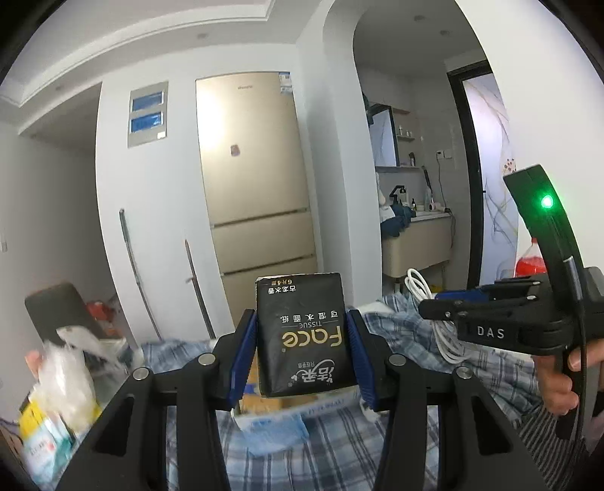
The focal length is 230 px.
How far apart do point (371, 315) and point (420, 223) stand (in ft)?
4.185

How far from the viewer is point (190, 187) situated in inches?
56.13

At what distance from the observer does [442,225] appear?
5.216 ft

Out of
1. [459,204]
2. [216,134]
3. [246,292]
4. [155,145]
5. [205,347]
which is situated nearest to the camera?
[205,347]

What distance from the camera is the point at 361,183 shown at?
1.346 meters

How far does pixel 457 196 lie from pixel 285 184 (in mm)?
1607

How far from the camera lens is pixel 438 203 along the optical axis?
180.5 cm

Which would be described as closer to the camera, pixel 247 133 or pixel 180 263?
pixel 247 133

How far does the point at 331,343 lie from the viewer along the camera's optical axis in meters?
0.104

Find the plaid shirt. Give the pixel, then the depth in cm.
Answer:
[332, 446], 22.4 cm

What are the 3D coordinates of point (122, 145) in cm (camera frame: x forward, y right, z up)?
(117.7, -131.8, 79.9)

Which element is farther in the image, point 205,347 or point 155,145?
point 155,145

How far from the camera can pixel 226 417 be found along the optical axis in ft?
0.915

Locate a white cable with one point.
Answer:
(419, 285)

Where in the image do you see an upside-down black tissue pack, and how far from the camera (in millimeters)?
(304, 334), 105 millimeters

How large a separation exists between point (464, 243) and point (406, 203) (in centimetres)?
66.8

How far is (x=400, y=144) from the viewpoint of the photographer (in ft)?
6.071

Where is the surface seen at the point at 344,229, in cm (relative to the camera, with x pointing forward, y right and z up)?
(144.1, 26.5, 16.0)

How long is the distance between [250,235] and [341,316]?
1062 millimetres

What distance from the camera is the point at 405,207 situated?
58.22 inches
